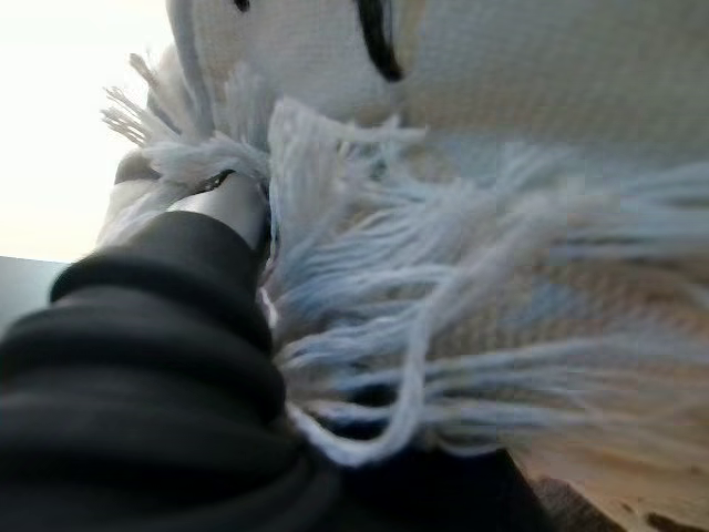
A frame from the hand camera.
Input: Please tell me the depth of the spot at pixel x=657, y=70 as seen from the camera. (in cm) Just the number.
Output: 5.2
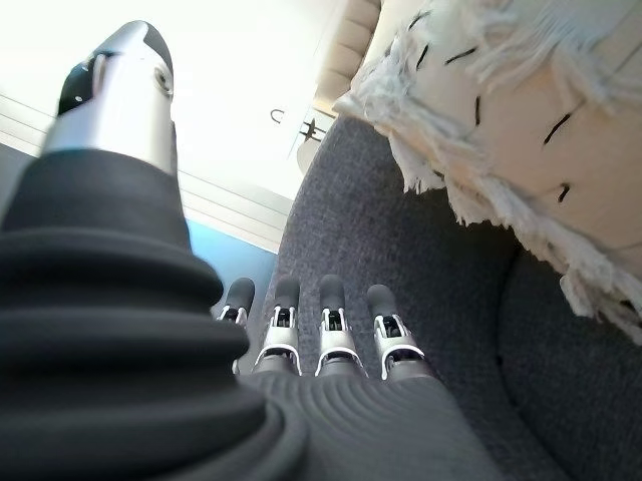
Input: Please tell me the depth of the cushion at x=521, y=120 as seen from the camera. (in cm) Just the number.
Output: 23.9
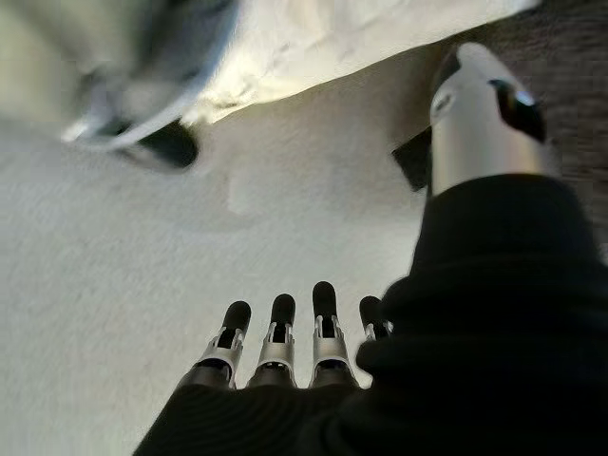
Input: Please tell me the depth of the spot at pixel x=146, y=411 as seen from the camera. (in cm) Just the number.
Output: 31.0
